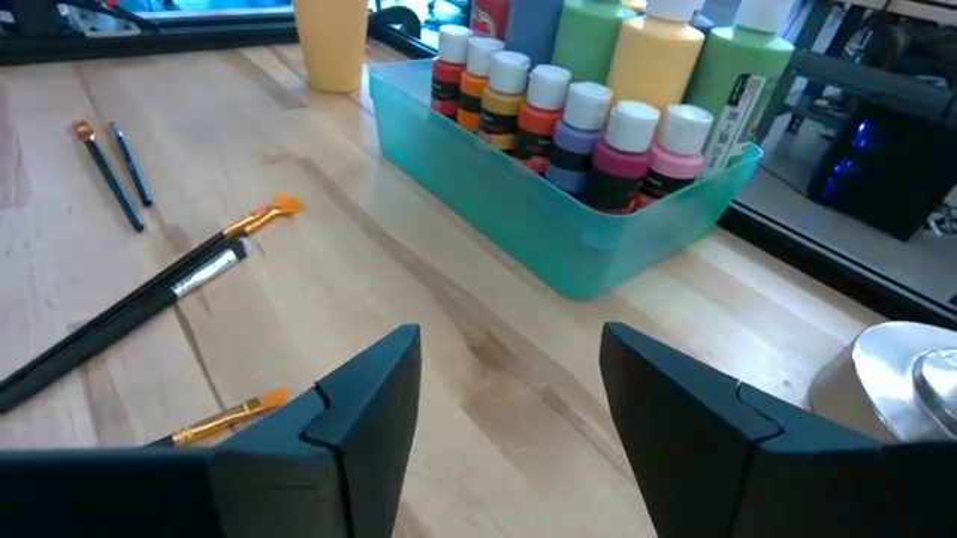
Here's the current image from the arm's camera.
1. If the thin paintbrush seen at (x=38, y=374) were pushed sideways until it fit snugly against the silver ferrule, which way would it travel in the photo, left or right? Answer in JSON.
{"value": "right"}
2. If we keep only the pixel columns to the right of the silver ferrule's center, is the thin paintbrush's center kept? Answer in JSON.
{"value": "no"}
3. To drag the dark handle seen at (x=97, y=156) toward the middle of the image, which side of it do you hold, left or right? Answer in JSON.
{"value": "right"}
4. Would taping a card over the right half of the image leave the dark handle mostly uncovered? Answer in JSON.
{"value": "yes"}
